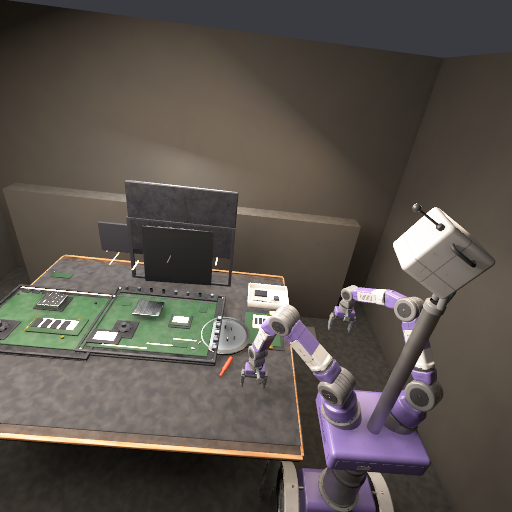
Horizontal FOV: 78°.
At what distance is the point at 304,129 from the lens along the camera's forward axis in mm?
2684

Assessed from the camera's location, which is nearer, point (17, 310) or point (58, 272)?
point (17, 310)

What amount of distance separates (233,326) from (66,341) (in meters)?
0.90

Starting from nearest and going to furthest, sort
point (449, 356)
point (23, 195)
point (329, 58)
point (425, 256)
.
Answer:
point (425, 256), point (449, 356), point (329, 58), point (23, 195)

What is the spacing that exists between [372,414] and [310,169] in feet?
7.09

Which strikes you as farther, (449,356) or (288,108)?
(288,108)

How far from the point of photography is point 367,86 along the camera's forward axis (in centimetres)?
251.6

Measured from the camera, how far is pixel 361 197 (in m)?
2.98

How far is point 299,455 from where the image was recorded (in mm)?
1315

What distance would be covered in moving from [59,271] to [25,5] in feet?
6.43

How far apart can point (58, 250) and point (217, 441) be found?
2385 mm

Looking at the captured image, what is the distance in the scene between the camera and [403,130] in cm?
267.7

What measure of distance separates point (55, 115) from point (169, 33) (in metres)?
1.19

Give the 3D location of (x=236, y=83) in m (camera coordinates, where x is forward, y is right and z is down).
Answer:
(2.519, -0.157, -1.386)

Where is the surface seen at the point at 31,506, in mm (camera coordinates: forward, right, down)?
(1648, -1181, 1317)

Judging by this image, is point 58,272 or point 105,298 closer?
point 105,298

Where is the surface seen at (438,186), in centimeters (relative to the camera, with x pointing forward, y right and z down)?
(231.4, 134.7, -51.3)

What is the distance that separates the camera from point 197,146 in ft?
9.08

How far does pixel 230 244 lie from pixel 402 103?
73.46 inches

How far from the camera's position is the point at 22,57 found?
2.45 metres

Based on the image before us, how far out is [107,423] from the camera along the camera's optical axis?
1.34 m

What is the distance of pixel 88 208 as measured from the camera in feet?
8.68

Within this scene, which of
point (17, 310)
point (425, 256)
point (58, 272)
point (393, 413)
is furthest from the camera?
point (58, 272)
